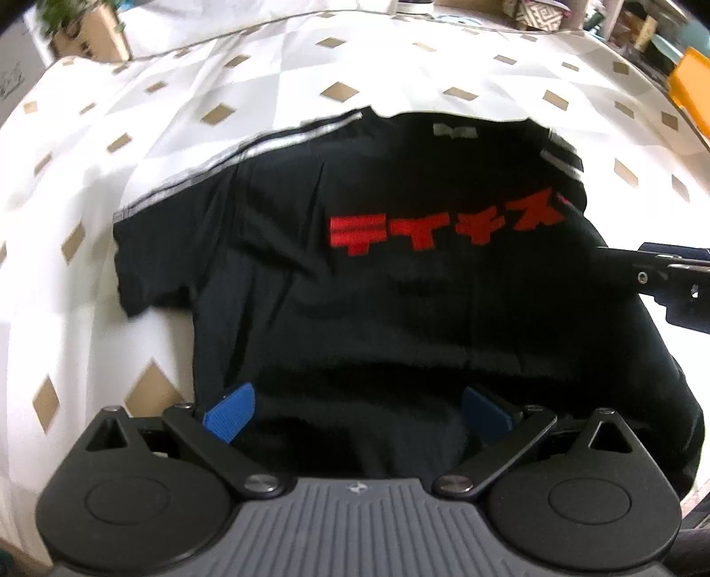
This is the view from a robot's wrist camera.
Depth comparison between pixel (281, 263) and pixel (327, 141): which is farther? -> pixel (327, 141)
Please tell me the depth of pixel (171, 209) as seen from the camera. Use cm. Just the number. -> 21.0
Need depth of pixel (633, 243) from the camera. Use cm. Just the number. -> 20.8
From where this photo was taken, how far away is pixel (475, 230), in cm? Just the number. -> 20.2
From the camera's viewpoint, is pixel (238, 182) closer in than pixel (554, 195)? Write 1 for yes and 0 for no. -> 0
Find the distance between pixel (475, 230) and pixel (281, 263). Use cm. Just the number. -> 12.4
